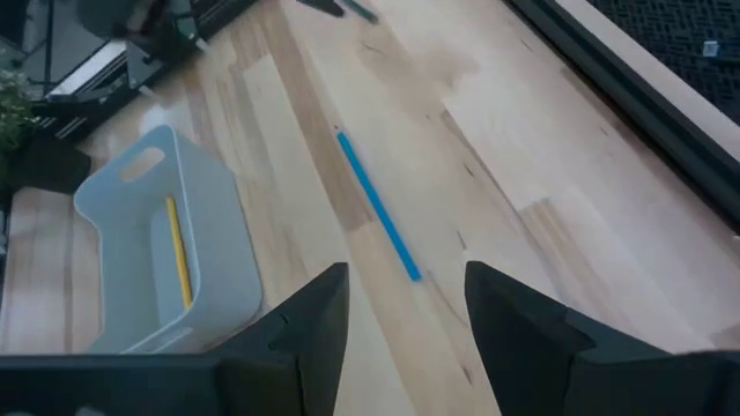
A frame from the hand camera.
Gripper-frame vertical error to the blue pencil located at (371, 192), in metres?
0.045 metres down
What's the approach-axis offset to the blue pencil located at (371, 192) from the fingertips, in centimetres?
21.7 centimetres
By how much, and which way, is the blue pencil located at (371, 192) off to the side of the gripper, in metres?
0.011 metres to the left
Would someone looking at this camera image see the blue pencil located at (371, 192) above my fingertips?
yes
